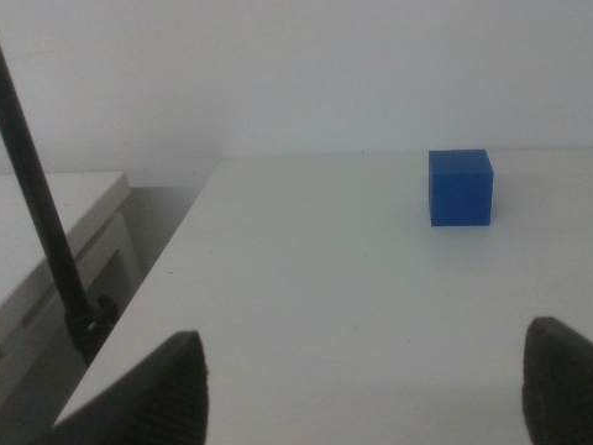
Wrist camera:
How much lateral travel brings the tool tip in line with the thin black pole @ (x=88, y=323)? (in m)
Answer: 0.223 metres to the left
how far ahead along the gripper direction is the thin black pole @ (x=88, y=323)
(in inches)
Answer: 12.1 inches
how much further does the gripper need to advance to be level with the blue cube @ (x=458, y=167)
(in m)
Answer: 0.342 metres
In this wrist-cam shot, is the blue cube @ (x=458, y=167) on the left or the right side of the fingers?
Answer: right
